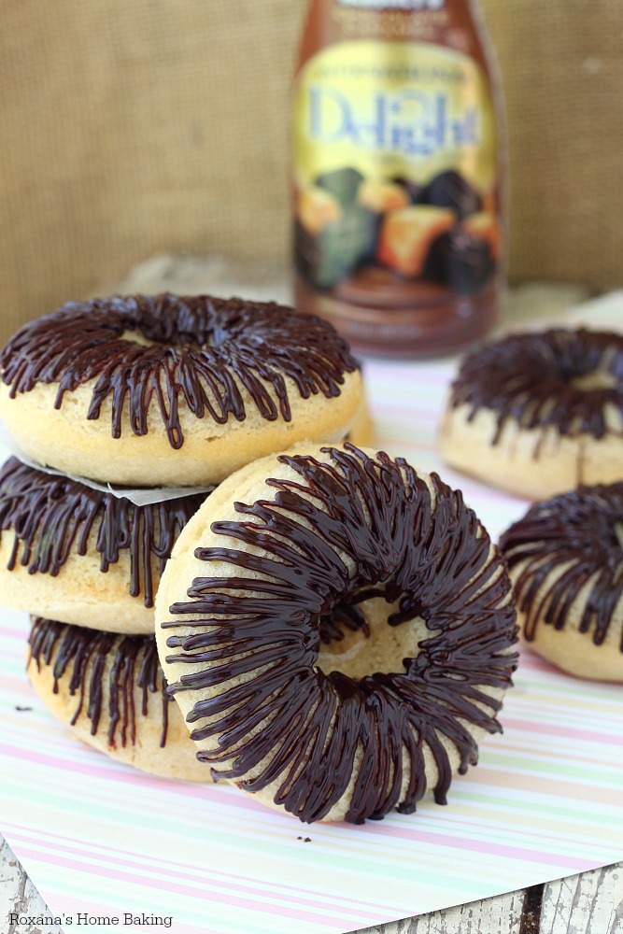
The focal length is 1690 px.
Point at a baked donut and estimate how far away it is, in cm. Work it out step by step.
Location: (318, 593)
Opposite edges: (285, 456), (386, 812)
Apparent span = √((386 − 285)² + (812 − 456)²) = 370 px
True span ≈ 8.1 cm
Depth = focal length × true span ÷ apparent span = 1690 × 8.1 ÷ 370 = 37.0 cm
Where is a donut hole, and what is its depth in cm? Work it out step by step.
Location: (373, 643)
Opposite edges: (317, 663), (425, 624)
Apparent span = √((425 − 317)² + (663 − 624)²) = 115 px
True span ≈ 2.7 cm
Depth = focal length × true span ÷ apparent span = 1690 × 2.7 ÷ 115 = 39.7 cm
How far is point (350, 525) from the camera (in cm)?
36.6
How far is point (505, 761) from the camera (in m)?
0.401
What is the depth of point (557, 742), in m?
0.408
